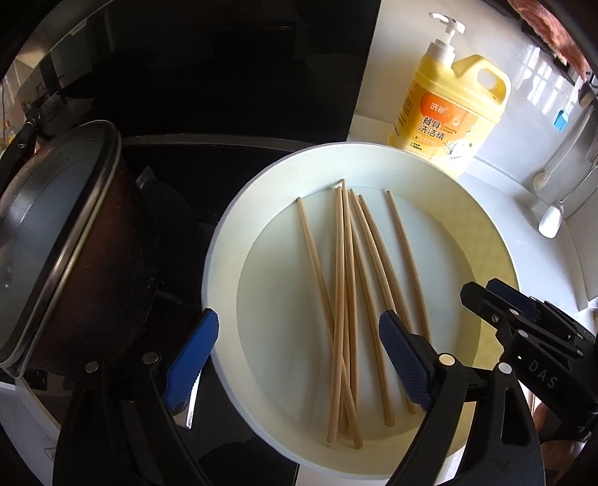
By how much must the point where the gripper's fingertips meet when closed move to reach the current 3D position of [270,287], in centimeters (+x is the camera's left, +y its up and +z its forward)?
(2.4, 0.3, 6.3)

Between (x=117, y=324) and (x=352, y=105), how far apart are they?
321 mm

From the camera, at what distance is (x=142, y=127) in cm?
29.6

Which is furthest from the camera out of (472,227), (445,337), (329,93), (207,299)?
(329,93)

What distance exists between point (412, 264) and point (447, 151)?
0.611ft

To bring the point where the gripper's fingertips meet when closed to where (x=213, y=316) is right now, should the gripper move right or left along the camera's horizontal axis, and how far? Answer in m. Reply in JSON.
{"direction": "left", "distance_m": 0.042}

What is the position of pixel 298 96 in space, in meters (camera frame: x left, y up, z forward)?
(0.001, 0.194, 0.243)

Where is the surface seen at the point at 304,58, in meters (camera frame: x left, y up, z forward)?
(-0.006, 0.219, 0.193)

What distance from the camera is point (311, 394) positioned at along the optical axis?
155 millimetres

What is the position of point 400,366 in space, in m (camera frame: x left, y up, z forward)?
(-0.044, -0.050, 0.083)

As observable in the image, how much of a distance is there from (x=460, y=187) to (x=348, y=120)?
0.540 feet

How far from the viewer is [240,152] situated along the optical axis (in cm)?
30.4

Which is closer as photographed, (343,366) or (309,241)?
(343,366)

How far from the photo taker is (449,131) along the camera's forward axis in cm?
22.4

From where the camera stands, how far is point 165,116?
0.916ft

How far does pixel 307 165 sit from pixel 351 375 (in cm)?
18.9

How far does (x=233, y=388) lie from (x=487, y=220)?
27.9cm

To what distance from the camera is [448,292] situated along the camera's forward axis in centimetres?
20.5

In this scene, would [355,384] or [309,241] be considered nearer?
[355,384]

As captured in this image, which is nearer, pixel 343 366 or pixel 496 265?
pixel 343 366

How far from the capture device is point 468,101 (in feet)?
0.577

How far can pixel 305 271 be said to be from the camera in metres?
0.202

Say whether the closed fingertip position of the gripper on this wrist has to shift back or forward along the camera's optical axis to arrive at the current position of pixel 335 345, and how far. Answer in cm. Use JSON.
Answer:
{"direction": "forward", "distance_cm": 4.0}

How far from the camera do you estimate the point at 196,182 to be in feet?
0.899

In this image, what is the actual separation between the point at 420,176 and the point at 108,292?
0.293 meters

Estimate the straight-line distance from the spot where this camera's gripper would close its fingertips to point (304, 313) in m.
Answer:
0.058

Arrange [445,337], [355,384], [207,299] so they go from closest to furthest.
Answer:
[207,299] → [355,384] → [445,337]
